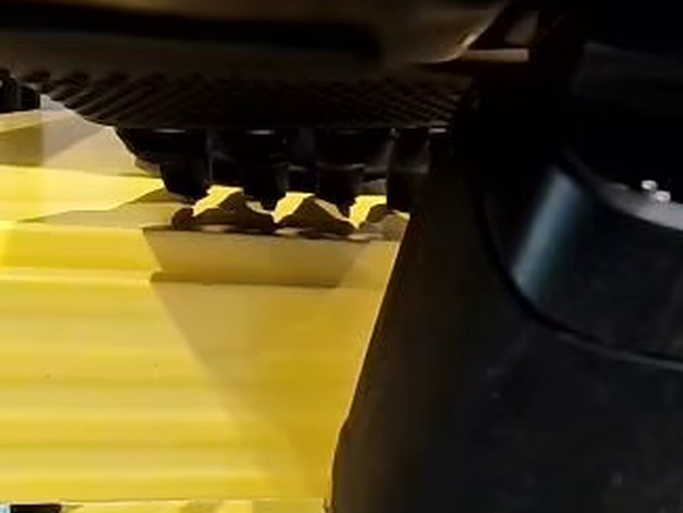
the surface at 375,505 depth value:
7.4cm
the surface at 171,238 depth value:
11.3cm
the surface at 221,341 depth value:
11.7cm
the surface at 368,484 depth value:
7.6cm
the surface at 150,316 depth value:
11.5cm
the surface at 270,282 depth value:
11.5cm
